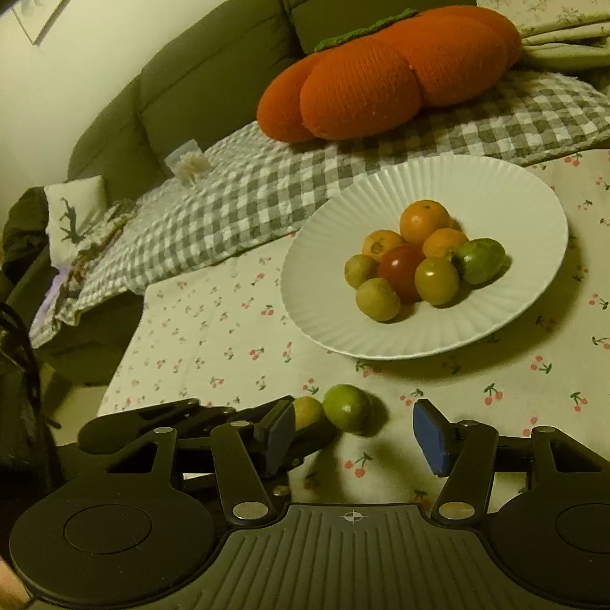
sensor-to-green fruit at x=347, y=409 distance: 19 cm
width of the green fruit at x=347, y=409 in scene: 3 cm
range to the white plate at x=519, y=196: 23 cm
